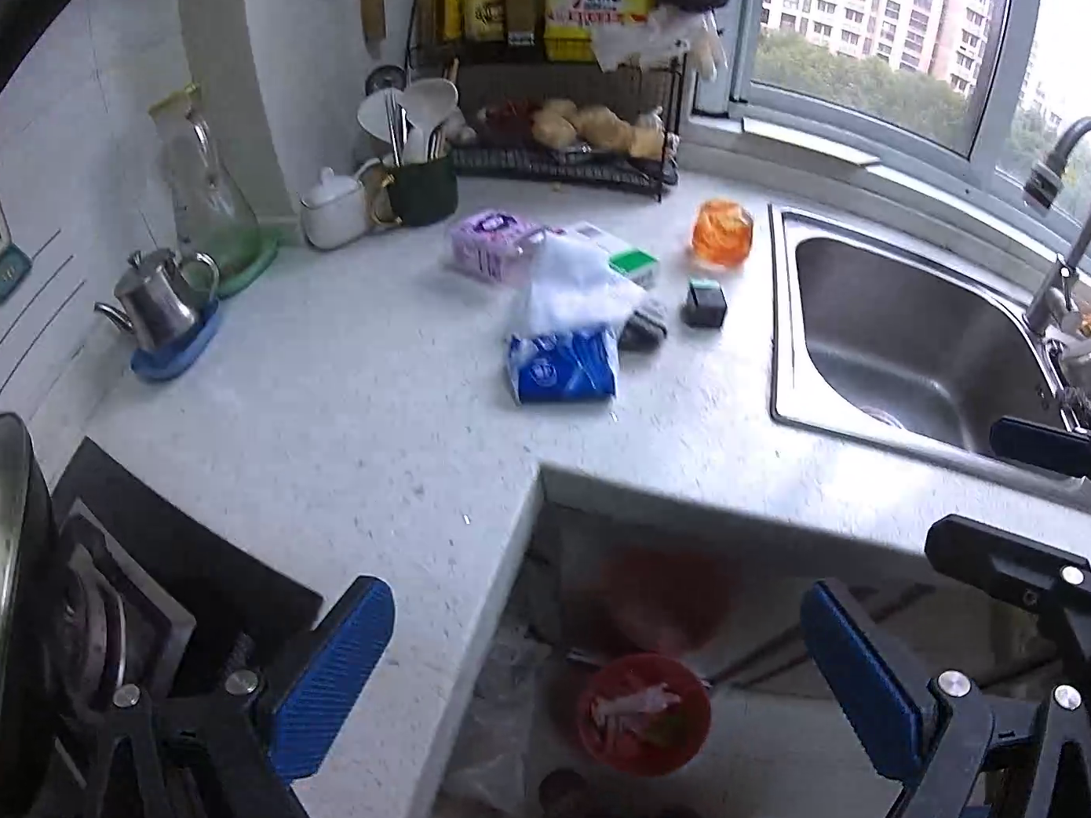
Q: the orange cup at [722, 232] or the steel sink at [901, 352] nearer to camera
A: orange cup
Q: Which one is closer up, the red trash bin at [644, 713] or the small black box at [705, 303]?
A: small black box
Q: Length of the blue tissue pack at [561, 365] (longest side)? (Unit: meters) Just the number.
A: 0.083
Q: Report the depth value at the purple pack at [490, 248]. (Unit: meters) Just the number.
A: 0.403
